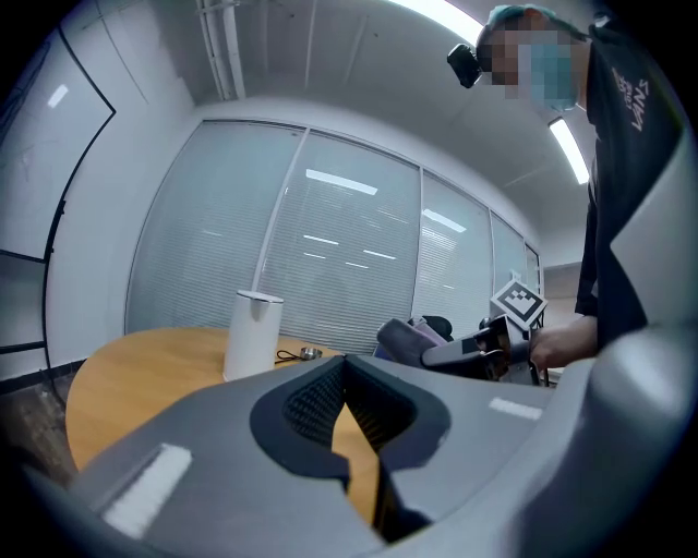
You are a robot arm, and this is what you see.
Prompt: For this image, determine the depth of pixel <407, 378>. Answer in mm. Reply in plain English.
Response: The camera is 73 millimeters from pixel <407, 378>.

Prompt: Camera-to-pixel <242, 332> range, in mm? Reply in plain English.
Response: Depth: 354 millimeters.

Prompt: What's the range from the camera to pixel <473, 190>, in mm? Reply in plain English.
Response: Maybe 1513 millimeters.

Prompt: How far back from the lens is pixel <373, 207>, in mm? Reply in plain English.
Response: It's about 1172 millimeters away.

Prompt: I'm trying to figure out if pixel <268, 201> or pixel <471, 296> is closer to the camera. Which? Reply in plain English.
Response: Pixel <268, 201> is closest.

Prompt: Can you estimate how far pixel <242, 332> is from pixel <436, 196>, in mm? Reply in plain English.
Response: Estimated: 1725 millimeters.

